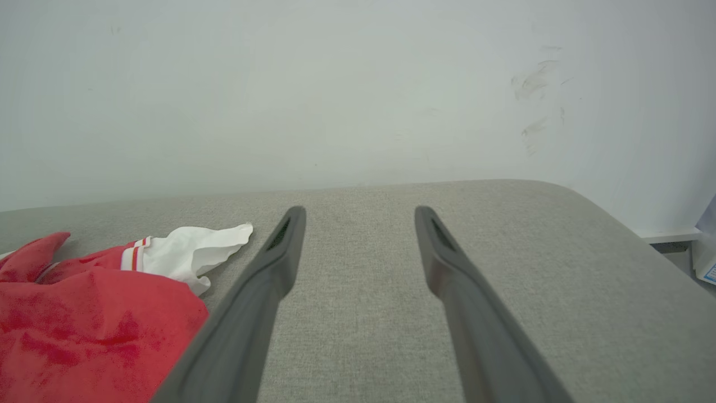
Q1. How far into the scene is point (199, 292), counting from the camera?
A1. 0.240 metres

Q2. So how far away from us is point (330, 292) in this picture?
A2. 0.239 metres

Q3. Please report the distance between the lens and point (534, 159).
A3. 0.575 metres

